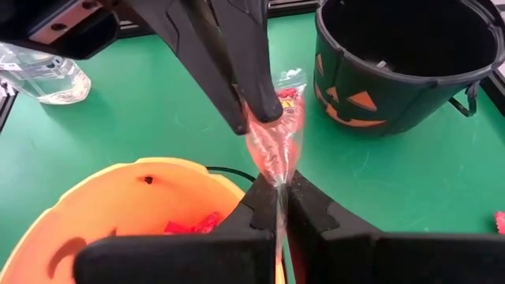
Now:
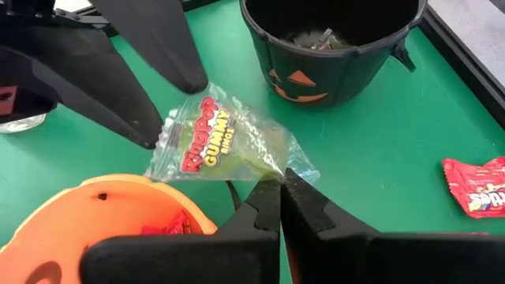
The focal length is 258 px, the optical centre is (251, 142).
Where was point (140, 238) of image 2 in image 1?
on the gripper
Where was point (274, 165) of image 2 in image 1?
moved
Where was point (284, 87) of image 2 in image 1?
[338, 108]
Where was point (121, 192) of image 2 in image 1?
[170, 178]
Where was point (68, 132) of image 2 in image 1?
[108, 114]
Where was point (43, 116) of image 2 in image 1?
[86, 93]
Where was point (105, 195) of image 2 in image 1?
[151, 178]
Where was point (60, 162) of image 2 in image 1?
[94, 141]
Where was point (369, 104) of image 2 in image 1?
[417, 141]
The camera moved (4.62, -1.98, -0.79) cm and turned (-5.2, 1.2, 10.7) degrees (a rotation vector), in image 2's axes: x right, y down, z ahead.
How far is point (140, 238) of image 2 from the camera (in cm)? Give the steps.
In image 1: it moves with the camera, so can't triangulate
Estimated depth ~ 3.6 cm
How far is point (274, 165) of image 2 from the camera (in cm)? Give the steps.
In image 1: it moved, so can't triangulate
Estimated depth ~ 9.9 cm
